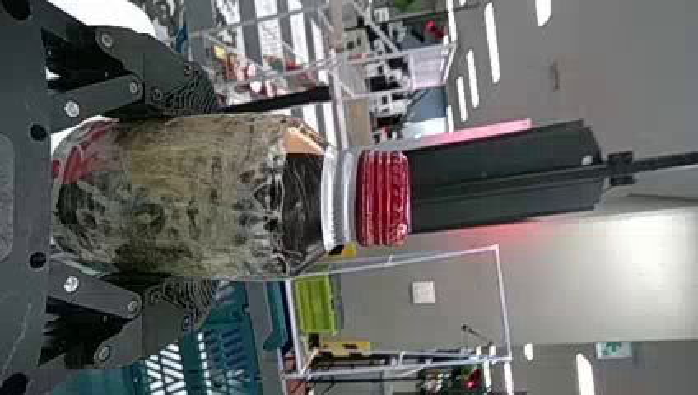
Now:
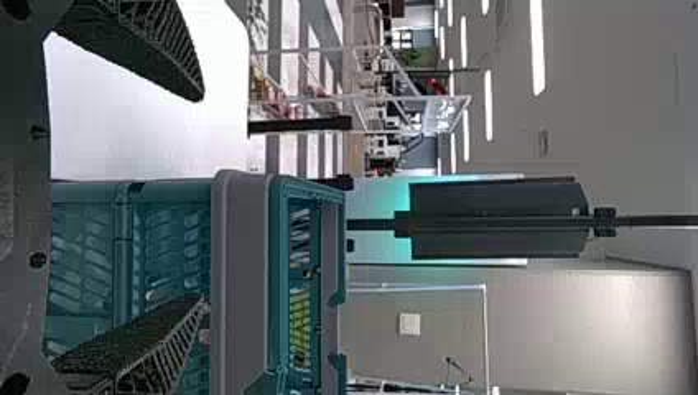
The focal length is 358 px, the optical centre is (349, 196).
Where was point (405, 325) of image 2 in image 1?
[419, 293]
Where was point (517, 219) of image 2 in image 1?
[521, 178]
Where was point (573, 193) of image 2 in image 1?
[583, 140]
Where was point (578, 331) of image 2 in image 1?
[603, 281]
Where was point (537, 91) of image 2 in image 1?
[542, 20]
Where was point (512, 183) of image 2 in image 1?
[515, 136]
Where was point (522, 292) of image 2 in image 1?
[539, 247]
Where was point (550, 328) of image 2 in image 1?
[572, 281]
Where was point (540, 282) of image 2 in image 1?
[558, 234]
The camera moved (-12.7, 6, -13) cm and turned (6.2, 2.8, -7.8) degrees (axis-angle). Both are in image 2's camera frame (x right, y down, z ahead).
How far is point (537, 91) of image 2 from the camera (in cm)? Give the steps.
In image 1: (542, 20)
Lens distortion: small
Corrected for the turn = (542, 20) rotated by (-6.2, -2.8, 7.8) degrees = (531, 94)
Shift in x = 531 - 537 = -6 px, too small to triangulate
Estimated depth ~ 421.5 cm
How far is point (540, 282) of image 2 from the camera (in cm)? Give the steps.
In image 1: (558, 234)
Lens distortion: small
Corrected for the turn = (558, 234) rotated by (-6.2, -2.8, 7.8) degrees = (530, 299)
Shift in y = 299 - 282 = 17 px
Pixels from centre = 299 - 196 = 103 px
Depth = (focal length * move down - pixels from centre * move ahead) / shift = (358 * 6 - 103 * (-13)) / 17 = (2148 - (-1339)) / 17 = 3487 / 17 = 205.1 cm
